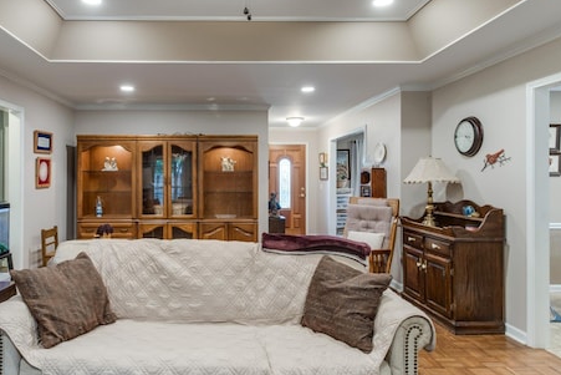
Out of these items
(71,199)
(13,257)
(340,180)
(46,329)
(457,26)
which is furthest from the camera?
(340,180)

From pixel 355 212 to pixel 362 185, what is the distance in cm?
163

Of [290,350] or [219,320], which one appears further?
[219,320]

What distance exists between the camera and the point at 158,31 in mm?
3273

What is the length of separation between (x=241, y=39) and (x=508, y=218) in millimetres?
2733

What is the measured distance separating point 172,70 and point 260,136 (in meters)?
2.09

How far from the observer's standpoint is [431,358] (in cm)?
314

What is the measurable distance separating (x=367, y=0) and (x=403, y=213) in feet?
8.08

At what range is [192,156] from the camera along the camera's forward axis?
5065 mm

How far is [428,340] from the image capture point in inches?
81.2

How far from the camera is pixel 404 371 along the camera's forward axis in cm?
203

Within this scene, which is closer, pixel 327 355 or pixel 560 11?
pixel 327 355

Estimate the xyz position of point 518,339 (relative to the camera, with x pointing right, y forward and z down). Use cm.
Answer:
(192, 352, 123)

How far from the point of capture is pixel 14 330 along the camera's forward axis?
1.78 metres

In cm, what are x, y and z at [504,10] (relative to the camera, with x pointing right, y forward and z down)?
(141, 267, -113)

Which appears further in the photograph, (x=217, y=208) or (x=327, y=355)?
(x=217, y=208)

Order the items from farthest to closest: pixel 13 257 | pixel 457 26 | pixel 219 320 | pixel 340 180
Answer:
1. pixel 340 180
2. pixel 13 257
3. pixel 457 26
4. pixel 219 320

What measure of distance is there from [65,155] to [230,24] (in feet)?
9.77

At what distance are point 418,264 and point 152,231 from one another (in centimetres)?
314

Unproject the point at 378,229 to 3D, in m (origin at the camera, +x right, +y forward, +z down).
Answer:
(1.06, 4.52, 0.46)

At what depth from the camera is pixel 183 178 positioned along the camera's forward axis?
512cm

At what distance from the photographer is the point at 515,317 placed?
3.56 m

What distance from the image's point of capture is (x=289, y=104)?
5.57 m
